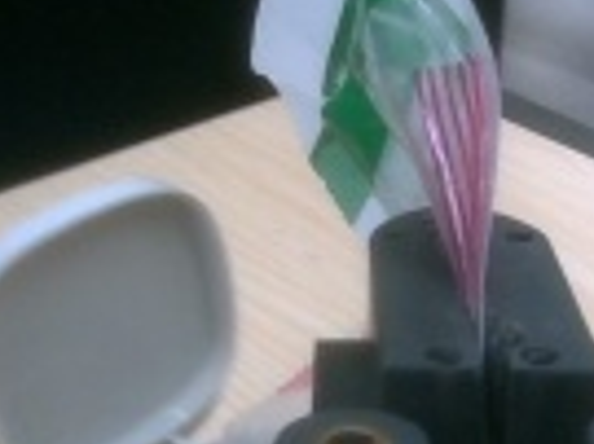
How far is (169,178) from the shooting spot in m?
0.618

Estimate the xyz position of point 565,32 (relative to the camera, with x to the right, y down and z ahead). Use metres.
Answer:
(0.741, -0.520, 2.584)

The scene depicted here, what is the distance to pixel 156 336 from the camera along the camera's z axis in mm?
267

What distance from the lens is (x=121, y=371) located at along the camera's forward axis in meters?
0.263

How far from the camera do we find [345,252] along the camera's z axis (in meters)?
0.537

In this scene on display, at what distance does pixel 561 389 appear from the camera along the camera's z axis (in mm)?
78

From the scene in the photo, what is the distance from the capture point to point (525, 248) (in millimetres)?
106

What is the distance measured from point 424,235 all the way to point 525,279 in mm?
19

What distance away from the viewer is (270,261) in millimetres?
532

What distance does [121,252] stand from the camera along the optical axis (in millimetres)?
246

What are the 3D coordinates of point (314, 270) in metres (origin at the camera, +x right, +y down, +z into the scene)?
(0.011, 0.026, 0.522)

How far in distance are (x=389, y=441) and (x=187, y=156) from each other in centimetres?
57.7

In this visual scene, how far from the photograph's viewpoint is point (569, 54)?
246.8cm

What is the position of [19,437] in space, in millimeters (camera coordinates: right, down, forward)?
(-69, 54, 244)
